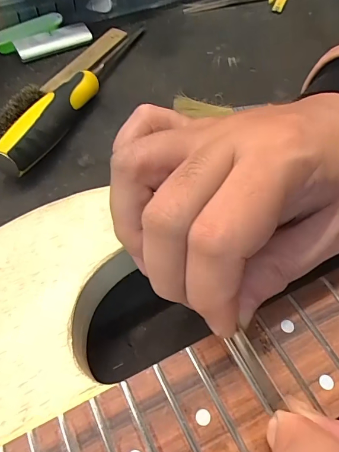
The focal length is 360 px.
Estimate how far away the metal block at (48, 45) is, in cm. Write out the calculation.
Opposite edges: (17, 52), (90, 30)
Physical span ≈ 8.1 cm
Apparent span = sqrt((90 - 17)^2 + (52 - 30)^2) = 76 px
Depth = focal length * physical span / apparent span = 360 * 8.1 / 76 = 38.4 cm
